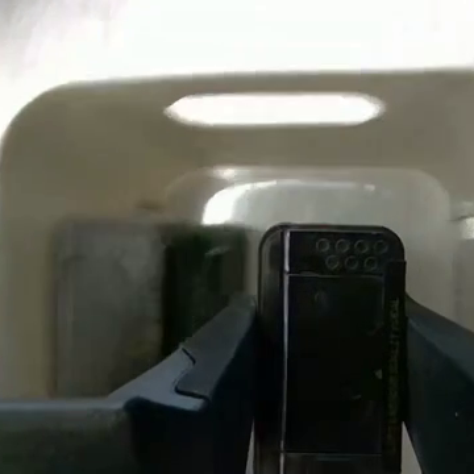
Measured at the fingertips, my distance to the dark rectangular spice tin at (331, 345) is 1 inch.
